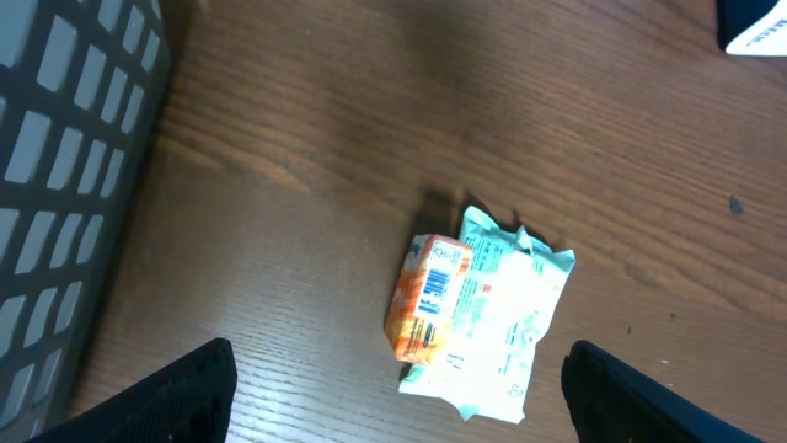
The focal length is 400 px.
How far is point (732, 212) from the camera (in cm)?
31.8
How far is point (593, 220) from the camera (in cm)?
30.2
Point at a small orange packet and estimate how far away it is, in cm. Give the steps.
Pixel: (419, 320)
Opposite edges: (408, 361), (444, 236)
Size in the image = sqrt((444 - 408)^2 + (361 - 236)^2) = 130 px
Physical size: about 7.5 cm
Depth = focal length * physical size / size in the image = 400 * 7.5 / 130 = 23.1 cm
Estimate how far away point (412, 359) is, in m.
0.23
